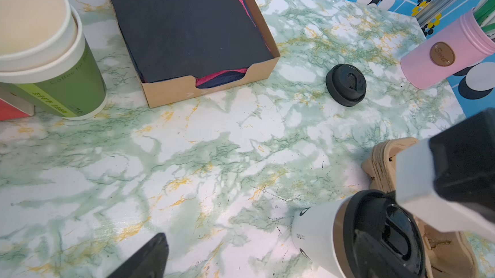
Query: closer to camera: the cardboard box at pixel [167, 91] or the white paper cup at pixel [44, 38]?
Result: The white paper cup is closer to the camera.
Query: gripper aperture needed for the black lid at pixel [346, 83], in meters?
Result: About 0.09 m, judging by the image.
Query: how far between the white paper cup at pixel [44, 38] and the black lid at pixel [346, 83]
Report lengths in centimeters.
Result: roughly 43 cm
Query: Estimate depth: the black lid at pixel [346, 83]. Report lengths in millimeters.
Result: Approximately 392 mm.
